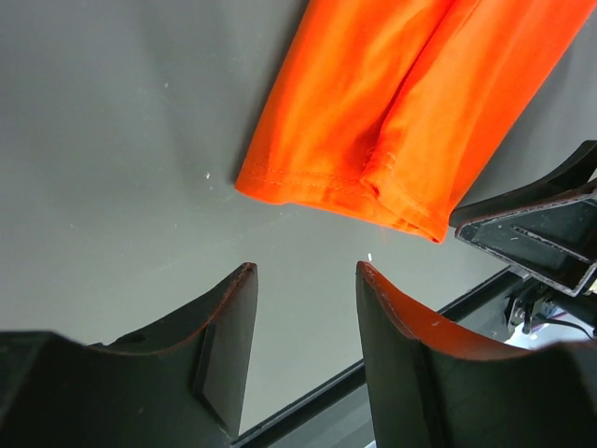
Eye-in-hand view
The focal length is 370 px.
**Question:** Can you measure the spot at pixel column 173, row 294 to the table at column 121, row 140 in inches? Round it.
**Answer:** Approximately 4 inches

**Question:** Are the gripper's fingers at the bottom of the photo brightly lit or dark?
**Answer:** Mostly dark

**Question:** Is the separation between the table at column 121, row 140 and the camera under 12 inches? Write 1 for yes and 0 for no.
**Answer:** 1

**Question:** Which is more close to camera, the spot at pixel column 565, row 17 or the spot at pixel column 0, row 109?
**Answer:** The spot at pixel column 0, row 109

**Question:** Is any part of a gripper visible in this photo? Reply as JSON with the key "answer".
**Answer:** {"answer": "yes"}

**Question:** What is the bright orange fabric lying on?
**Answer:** A flat grey surface

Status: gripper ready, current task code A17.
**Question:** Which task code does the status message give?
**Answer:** The task code is A17.

